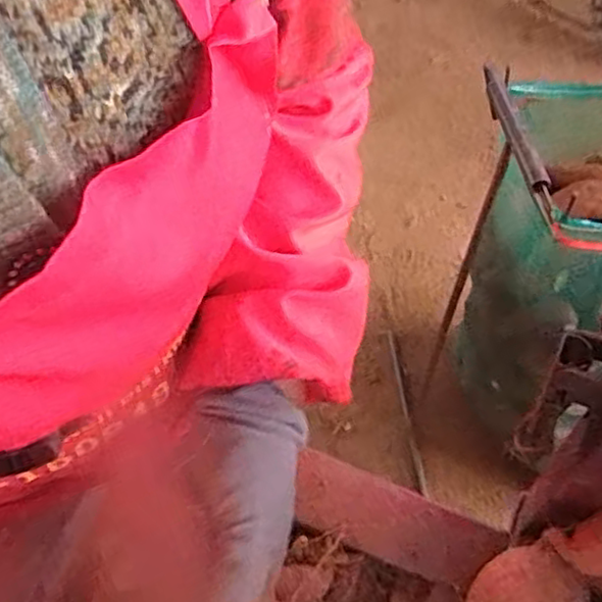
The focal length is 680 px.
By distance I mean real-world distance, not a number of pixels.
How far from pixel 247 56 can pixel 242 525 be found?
223mm

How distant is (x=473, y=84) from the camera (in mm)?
1763

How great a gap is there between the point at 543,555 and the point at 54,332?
370 millimetres

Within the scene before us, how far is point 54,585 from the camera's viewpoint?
0.51 meters

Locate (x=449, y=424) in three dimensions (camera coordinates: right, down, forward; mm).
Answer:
(269, 220, 1242)

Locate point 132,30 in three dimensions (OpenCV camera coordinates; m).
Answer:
(-0.053, -0.085, 0.209)

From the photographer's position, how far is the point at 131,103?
0.714 ft

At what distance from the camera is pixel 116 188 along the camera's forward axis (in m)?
0.22

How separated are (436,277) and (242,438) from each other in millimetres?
1169

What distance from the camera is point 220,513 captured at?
35.4 centimetres

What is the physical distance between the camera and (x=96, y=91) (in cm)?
20.1

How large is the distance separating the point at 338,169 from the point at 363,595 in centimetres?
31.8

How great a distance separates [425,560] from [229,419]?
0.22 m

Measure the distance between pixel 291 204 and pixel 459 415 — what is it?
0.93 m

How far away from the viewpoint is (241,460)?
0.36 meters

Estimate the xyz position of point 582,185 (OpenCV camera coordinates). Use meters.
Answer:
(0.357, -0.148, 0.848)

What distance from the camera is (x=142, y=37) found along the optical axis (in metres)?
0.21

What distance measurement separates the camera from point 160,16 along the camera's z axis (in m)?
0.22
